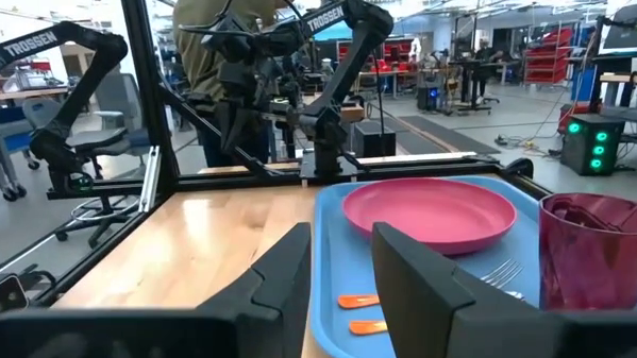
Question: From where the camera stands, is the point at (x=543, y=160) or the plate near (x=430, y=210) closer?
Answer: plate near (x=430, y=210)

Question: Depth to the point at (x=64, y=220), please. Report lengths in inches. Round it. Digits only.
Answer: 97

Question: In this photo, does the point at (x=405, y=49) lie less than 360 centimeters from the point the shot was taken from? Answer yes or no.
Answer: No

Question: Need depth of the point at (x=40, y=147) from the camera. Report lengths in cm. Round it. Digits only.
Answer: 72

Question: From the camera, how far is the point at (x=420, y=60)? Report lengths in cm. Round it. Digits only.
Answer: 504

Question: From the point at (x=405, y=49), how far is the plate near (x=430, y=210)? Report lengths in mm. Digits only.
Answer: 5013

